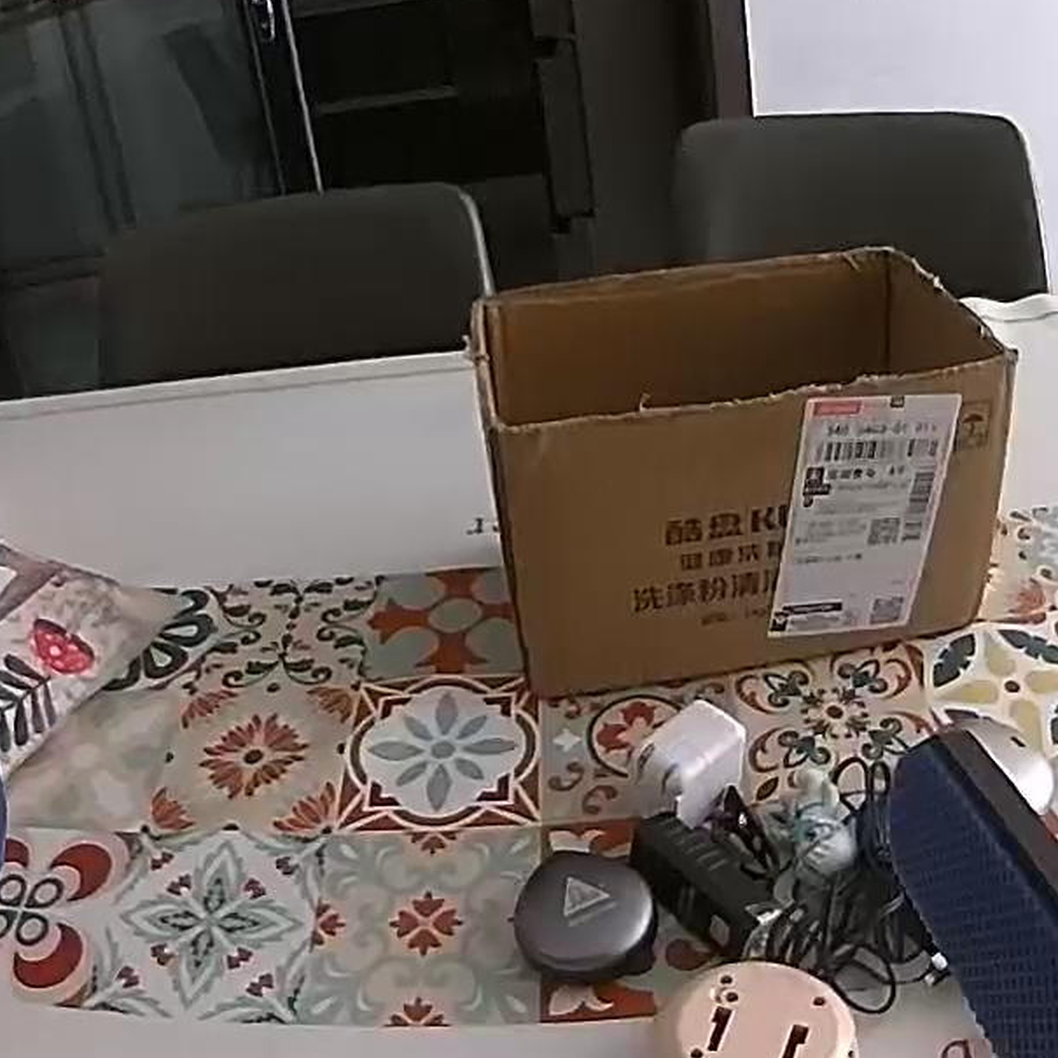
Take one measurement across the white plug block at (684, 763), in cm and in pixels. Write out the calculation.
Actual span ≈ 5.1 cm
Endpoints: (648, 808), (727, 712)
Apparent span = √((727 − 648)² + (808 − 712)²) = 124 px
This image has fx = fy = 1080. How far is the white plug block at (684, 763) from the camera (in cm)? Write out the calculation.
Depth = focal length × actual span / apparent span = 1080 × 5.1 / 124 = 44.4 cm
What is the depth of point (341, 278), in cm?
92.5
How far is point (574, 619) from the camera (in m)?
0.483
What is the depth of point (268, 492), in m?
0.723
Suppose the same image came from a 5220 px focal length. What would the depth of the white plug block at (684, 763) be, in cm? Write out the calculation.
Depth = focal length × actual span / apparent span = 5220 × 5.1 / 124 = 214.7 cm
